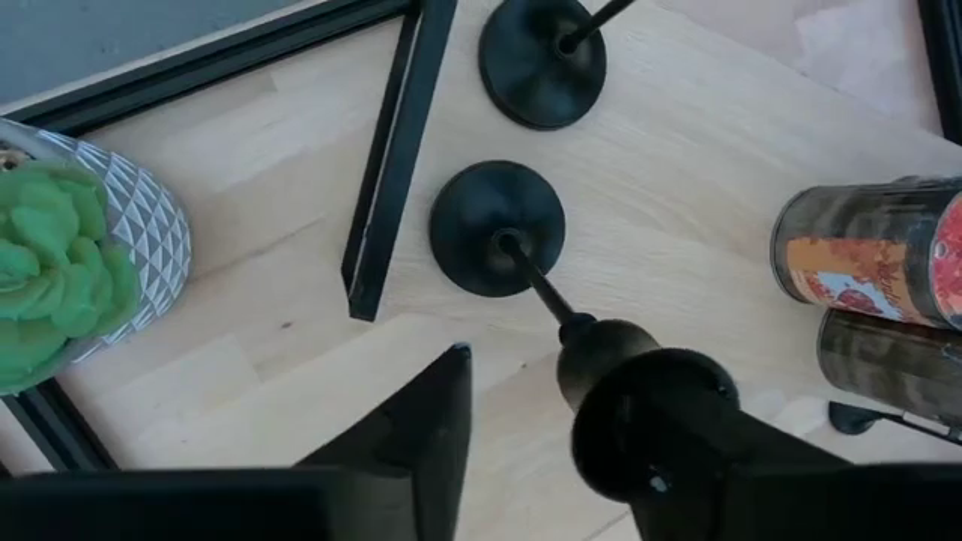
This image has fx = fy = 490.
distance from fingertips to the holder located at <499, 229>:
13.4 centimetres
